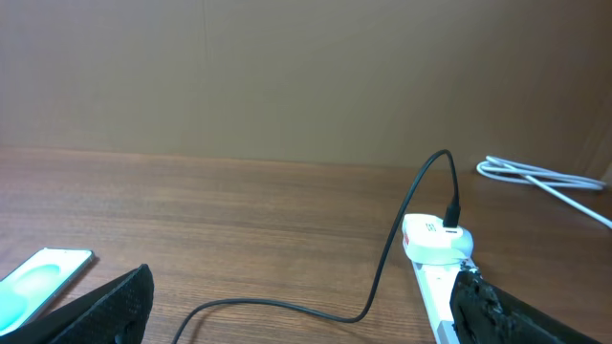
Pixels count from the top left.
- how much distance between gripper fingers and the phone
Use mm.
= 367
